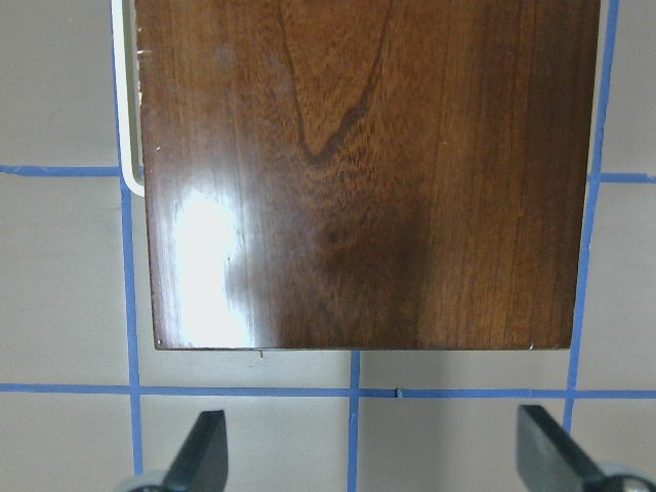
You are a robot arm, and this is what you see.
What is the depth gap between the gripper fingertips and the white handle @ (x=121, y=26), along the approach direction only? 0.176 meters.
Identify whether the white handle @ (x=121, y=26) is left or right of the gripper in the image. Left.
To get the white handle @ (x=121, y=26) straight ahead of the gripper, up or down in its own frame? Up.
